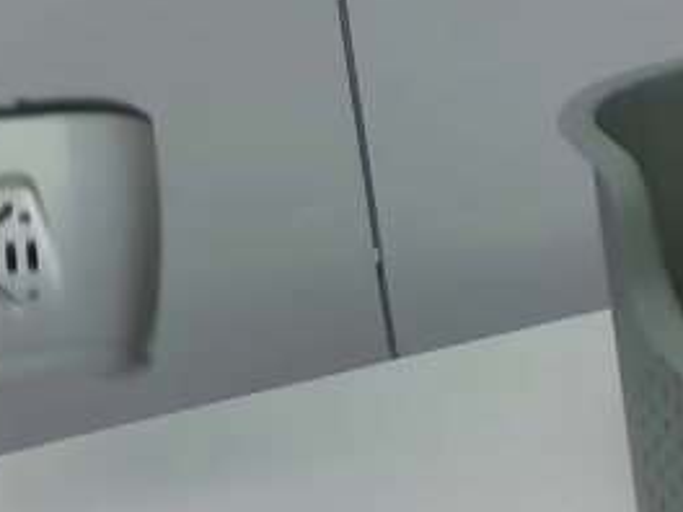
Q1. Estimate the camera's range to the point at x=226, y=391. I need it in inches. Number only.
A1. 32.3

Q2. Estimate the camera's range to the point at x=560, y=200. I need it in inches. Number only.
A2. 31.8

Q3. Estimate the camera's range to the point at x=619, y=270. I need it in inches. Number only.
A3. 16.6

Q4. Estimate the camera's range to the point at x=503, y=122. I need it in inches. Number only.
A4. 31.0

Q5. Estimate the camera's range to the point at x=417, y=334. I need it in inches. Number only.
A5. 32.5

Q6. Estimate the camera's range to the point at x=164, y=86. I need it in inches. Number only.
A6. 29.7

